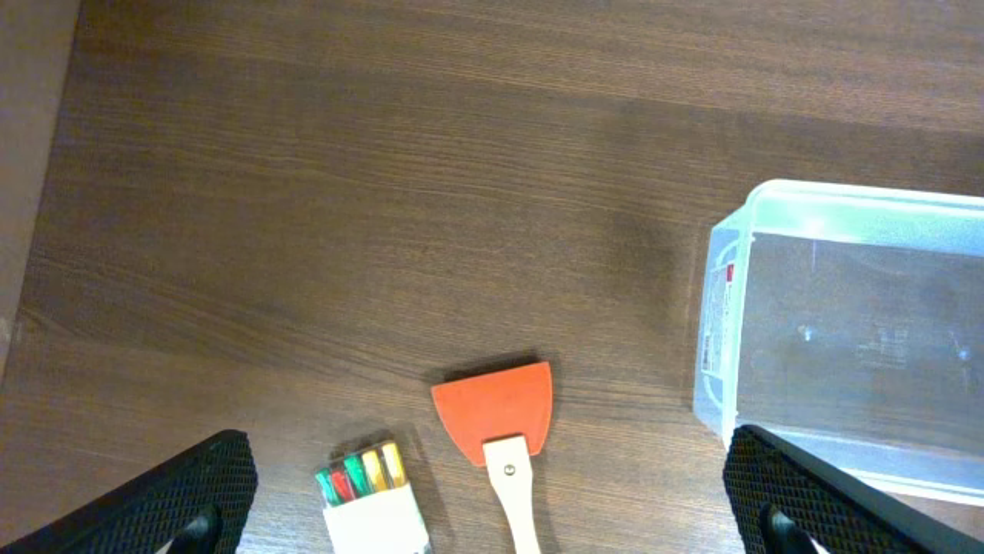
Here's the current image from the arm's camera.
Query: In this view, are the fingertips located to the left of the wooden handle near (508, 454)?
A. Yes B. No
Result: A. Yes
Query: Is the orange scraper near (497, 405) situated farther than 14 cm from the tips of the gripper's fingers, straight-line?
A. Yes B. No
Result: A. Yes
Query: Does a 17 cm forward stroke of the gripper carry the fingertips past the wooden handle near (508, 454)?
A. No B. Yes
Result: A. No
